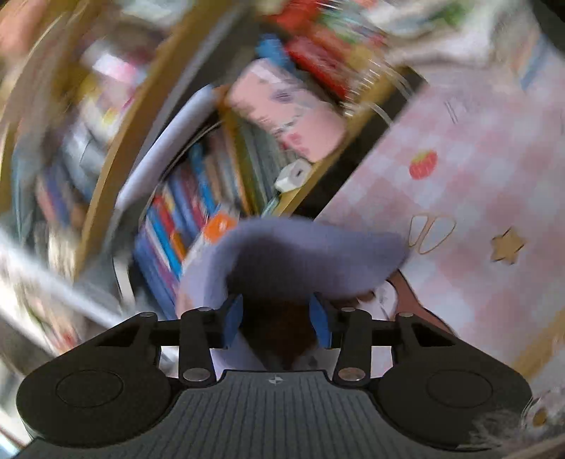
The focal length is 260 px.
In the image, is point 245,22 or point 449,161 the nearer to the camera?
point 449,161

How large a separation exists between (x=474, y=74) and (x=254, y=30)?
0.404 m

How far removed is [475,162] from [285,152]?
30.2 cm

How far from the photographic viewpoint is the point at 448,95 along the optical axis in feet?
0.656

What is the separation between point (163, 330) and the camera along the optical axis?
0.078 m

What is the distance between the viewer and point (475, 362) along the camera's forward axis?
4.9 cm

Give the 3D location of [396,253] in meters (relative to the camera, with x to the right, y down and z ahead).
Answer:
(0.088, 0.013, 0.176)

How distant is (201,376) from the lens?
55 mm

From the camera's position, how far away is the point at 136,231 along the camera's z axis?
1.867ft

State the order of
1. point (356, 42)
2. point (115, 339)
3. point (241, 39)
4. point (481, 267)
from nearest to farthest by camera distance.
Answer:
point (115, 339), point (481, 267), point (356, 42), point (241, 39)

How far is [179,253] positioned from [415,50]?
535 millimetres

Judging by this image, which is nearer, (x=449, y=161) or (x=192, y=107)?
(x=449, y=161)

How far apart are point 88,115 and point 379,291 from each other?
21.27 inches

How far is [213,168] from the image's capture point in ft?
1.441

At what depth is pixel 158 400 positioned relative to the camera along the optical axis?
0.044 m

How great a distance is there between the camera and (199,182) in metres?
0.447

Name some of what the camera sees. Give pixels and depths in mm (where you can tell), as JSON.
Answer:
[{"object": "small white box", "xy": [292, 174], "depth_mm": 382}, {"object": "mat", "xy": [476, 194], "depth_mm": 138}, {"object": "garment", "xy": [300, 254]}]

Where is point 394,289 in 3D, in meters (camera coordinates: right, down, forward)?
(0.086, 0.039, 0.172)
